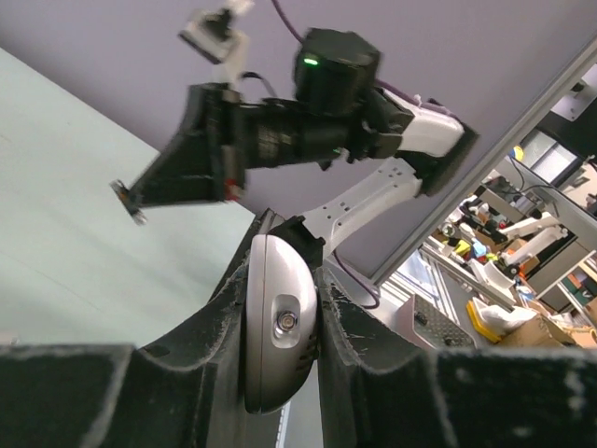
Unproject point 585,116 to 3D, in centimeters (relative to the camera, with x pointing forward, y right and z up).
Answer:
(81.1, 57.7, 21.7)

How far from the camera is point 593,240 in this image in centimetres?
87.6

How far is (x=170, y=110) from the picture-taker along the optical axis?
2.699ft

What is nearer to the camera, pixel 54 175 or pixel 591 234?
pixel 54 175

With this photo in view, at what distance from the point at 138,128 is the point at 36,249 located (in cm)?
44.0

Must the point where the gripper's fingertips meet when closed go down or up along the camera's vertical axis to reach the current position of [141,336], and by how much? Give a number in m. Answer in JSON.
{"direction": "down", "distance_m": 0.113}

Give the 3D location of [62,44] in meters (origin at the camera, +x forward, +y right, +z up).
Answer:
(0.788, -0.473, 0.360)

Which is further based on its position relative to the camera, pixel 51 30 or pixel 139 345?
pixel 51 30

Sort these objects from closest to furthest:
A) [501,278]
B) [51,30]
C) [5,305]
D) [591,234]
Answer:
[5,305], [51,30], [591,234], [501,278]

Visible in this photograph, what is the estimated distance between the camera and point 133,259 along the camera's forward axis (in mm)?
553

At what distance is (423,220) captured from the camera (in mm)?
874

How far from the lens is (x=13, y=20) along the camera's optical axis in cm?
77.8

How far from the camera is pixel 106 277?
0.50 metres

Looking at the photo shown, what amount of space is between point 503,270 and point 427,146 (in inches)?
42.03

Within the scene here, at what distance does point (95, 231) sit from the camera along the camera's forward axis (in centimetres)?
54.9

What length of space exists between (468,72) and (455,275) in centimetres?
77.9

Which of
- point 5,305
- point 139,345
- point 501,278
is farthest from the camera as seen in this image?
point 501,278

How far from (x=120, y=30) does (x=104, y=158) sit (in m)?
0.27

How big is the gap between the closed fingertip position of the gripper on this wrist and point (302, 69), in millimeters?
233

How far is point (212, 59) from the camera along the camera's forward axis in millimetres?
337

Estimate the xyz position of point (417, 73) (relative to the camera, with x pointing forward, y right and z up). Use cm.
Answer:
(75.0, 22.1, 28.1)

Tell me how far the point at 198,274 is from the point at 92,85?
1.642 feet

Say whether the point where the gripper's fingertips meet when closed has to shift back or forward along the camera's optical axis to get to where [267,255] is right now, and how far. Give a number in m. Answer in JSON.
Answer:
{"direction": "back", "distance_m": 0.044}

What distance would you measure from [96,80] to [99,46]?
6.8 cm

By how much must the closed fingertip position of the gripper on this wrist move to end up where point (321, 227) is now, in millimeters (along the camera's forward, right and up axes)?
(421, 36, 15)

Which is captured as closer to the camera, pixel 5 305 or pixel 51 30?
pixel 5 305

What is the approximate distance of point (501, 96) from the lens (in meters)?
0.76
